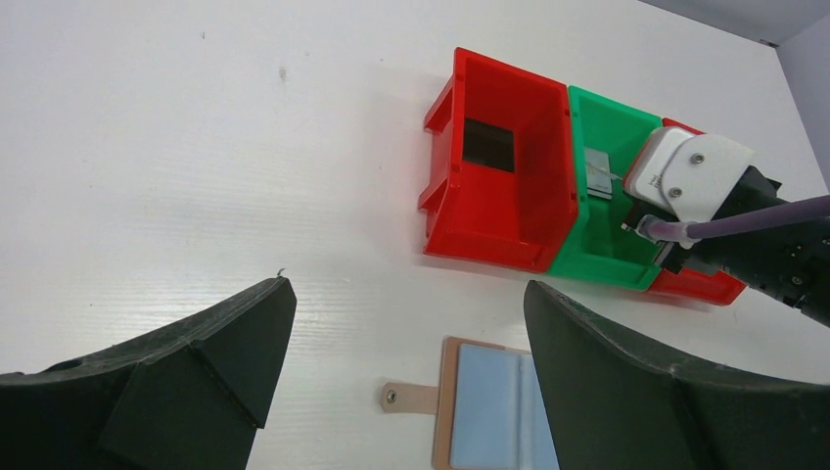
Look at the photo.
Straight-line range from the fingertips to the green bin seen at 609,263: 12.3 in.
